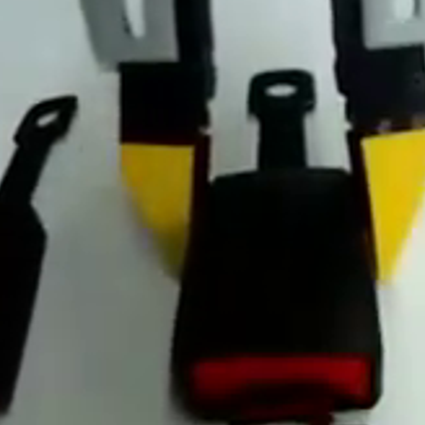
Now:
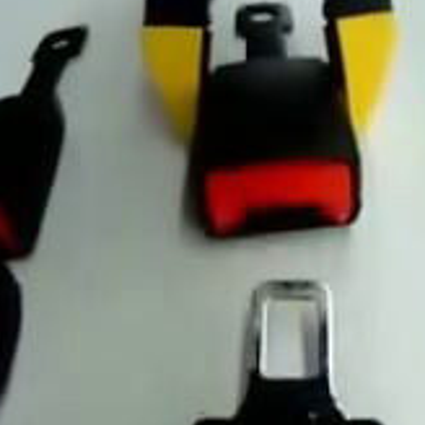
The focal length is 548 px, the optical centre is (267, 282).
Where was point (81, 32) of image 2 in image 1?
[70, 103]
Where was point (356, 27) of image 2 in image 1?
[385, 148]
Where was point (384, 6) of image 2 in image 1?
[423, 118]
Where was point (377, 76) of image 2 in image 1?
[410, 211]
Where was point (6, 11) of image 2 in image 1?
out of view
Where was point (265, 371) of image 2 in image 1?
out of view
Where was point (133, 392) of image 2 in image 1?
out of view
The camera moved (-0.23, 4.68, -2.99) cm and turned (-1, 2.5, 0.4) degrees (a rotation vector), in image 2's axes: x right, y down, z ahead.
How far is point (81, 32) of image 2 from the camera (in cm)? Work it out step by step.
Same point in image 1: (70, 103)
Lens distortion: too large to triangulate
Depth by eye ≈ 25.6 cm
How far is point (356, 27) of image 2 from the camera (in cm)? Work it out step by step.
Same point in image 1: (385, 148)
Lens distortion: too large to triangulate
Depth by eye ≈ 16.4 cm
